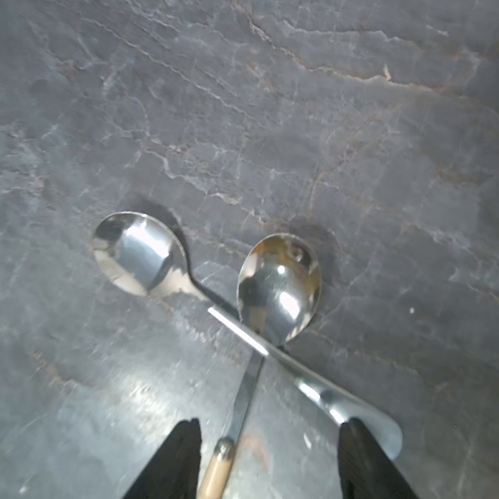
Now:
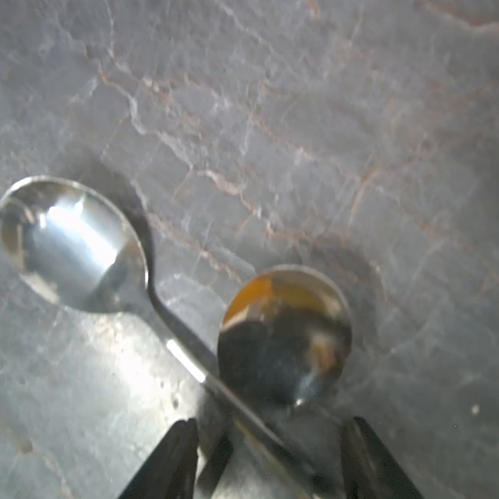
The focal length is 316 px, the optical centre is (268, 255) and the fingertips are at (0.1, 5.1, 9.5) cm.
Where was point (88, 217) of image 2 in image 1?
[148, 232]
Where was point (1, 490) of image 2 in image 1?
[101, 435]
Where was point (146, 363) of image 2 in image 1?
[192, 324]
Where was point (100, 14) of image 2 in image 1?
[138, 112]
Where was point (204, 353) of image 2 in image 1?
[230, 309]
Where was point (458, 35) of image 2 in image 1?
[356, 86]
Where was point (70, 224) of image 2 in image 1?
[137, 238]
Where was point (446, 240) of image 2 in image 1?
[372, 206]
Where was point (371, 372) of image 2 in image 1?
[340, 299]
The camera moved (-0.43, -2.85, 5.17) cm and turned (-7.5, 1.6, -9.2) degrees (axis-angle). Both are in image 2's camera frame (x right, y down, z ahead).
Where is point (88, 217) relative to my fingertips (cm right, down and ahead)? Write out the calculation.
In image 1: (148, 232)
Lens distortion: small
Corrected for the turn = (148, 232) rotated by (7.5, -1.6, 9.2) degrees = (144, 169)
Disparity in x = 144 - 88 = 56 px
Pixels from centre = 144 - 268 = -124 px
Depth = (focal length * move right - pixels from centre * move ahead) / disparity = (316 * (-0.43) - (-124) * 5.17) / 56 = (-135.88 - (-641.08)) / 56 = 505.2 / 56 = 9.0 cm
Right of the camera = (x - centre x) * depth / focal length = (88 - 268) * 9.0 / 316 = -5.1 cm
Down from the camera = (y - centre y) * depth / focal length = (217 - 255) * 9.0 / 316 = -1.1 cm
Offset = (right, down, depth) - fingertips = (-5.1, -1.1, 9.0) - (0.1, 5.1, 9.5) = (-5.2, -6.2, -0.5) cm
Would closing now pinch that exact spot? no
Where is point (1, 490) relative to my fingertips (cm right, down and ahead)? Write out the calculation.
In image 1: (101, 435)
Lens distortion: small
Corrected for the turn = (101, 435) rotated by (7.5, -1.6, 9.2) degrees = (77, 359)
Disparity in y = 359 - 490 = -131 px
Pixels from centre = 359 - 255 = 104 px
Depth = (focal length * move down - pixels from centre * move ahead) / disparity = (316 * (-2.85) - 104 * 5.17) / (-131) = (-900.6 - 537.68) / (-131) = -1438.28 / (-131) = 11.0 cm
Right of the camera ~ -9.3 cm
Down from the camera ~ 7.6 cm
Offset = (right, down, depth) - fingertips = (-9.3, 7.6, 11.0) - (0.1, 5.1, 9.5) = (-9.4, 2.5, 1.5) cm
Would closing now pinch that exact spot? no
